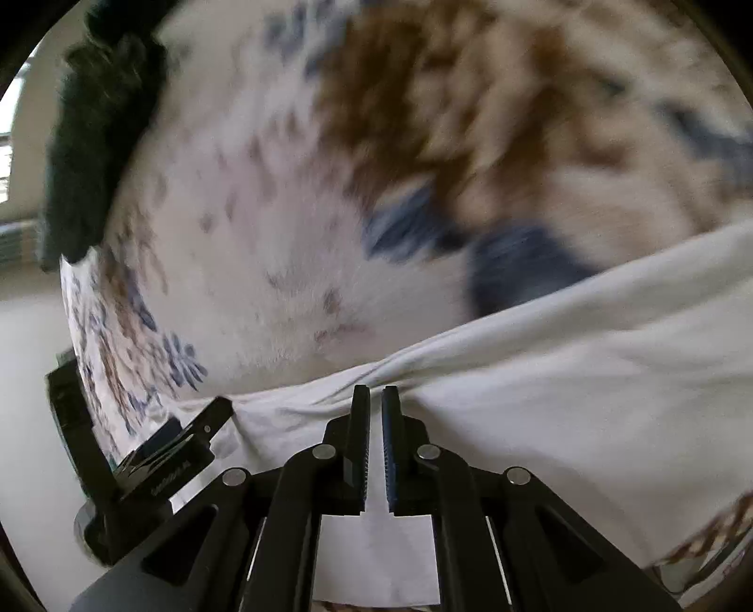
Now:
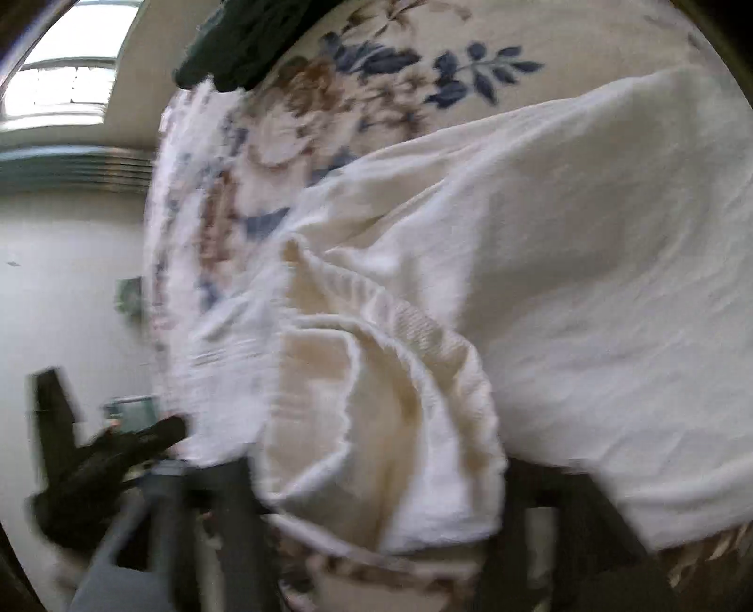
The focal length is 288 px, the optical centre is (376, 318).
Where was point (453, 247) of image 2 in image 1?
hidden
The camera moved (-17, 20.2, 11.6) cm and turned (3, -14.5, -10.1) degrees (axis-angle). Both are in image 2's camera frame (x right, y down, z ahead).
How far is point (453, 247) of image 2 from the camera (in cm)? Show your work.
Match in image 1: hidden, so can't triangulate
Depth by eye ~ 12.7 cm
